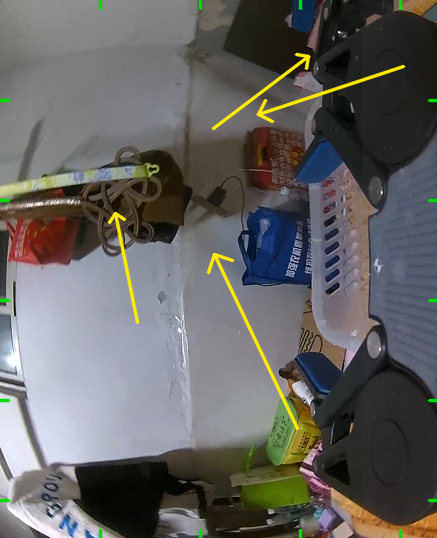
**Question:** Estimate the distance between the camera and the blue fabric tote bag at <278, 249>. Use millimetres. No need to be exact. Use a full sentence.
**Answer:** The distance from the camera to the blue fabric tote bag at <278, 249> is 800mm.

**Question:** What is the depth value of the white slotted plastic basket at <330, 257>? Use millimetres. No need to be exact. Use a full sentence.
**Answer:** The range from the camera to the white slotted plastic basket at <330, 257> is 280mm.

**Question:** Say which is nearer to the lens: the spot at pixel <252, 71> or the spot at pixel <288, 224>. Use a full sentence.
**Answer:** Comparing the spot at pixel <252, 71> and the spot at pixel <288, 224>, the smaller distance from the camera belongs to the spot at pixel <288, 224>.

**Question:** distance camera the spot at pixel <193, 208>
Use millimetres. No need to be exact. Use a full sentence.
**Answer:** In this image, the depth of the spot at pixel <193, 208> is roughly 911mm.

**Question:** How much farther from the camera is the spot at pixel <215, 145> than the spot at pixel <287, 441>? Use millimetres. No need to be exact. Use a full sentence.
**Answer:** The front-to-back separation from the spot at pixel <287, 441> back to the spot at pixel <215, 145> is 163mm.

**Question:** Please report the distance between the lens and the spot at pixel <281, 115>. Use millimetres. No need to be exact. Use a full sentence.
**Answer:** Seen from the camera, the spot at pixel <281, 115> lies at a depth of 1002mm.

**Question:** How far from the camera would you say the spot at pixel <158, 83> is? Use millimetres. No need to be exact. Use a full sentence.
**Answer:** In this image, the depth of the spot at pixel <158, 83> is roughly 903mm.

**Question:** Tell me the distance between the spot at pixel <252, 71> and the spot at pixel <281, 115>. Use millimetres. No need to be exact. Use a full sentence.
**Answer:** Going straight from the spot at pixel <252, 71> to the spot at pixel <281, 115> covers 283mm.

